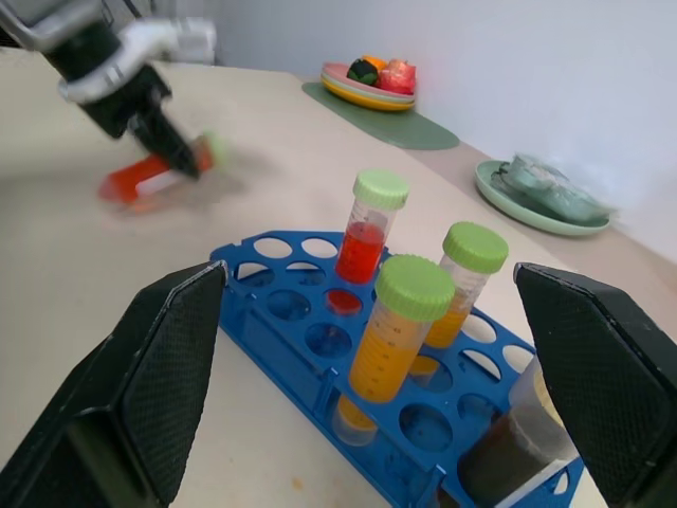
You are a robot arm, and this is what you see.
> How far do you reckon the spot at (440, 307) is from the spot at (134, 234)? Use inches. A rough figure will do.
11 in.
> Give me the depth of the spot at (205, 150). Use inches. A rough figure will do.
15 in.
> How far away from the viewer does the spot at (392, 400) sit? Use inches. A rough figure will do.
9 in.
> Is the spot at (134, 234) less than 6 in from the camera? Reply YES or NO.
NO.
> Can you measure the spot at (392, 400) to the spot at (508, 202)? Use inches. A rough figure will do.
16 in.
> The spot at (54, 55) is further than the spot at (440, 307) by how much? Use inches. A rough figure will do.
4 in.
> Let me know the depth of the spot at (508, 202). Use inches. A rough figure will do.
22 in.
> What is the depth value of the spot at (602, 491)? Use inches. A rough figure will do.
3 in.
